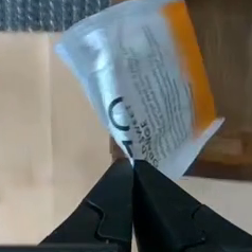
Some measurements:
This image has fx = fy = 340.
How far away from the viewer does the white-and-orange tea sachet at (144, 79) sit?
It's 11.5 centimetres away.

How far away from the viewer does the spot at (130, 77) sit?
It's 11.2 centimetres away.

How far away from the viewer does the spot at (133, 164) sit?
It's 10.2 centimetres away.

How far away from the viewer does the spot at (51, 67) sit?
It's 20.7 centimetres away.

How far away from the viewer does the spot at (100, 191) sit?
It's 8.2 centimetres away.

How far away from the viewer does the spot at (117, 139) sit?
It's 10.8 centimetres away.

